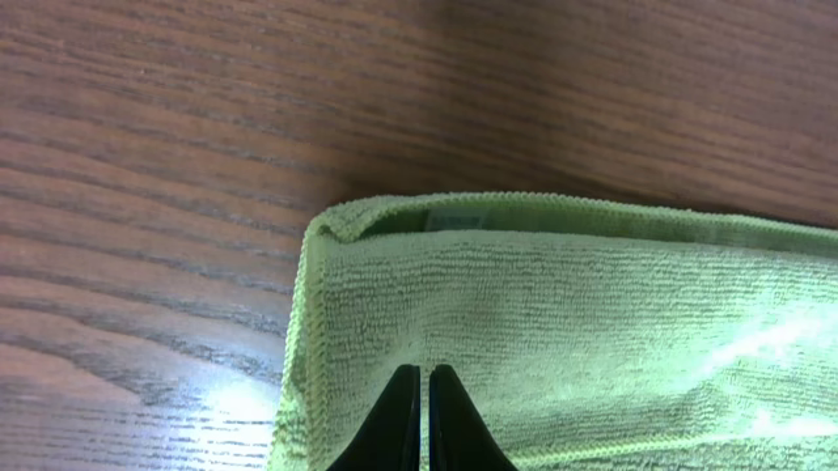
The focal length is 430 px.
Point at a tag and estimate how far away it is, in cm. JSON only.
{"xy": [447, 217], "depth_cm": 14.7}
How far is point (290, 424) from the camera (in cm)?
13.6
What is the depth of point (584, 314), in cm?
14.6
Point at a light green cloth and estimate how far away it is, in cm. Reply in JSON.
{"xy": [630, 322], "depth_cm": 15.0}
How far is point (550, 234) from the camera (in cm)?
14.9
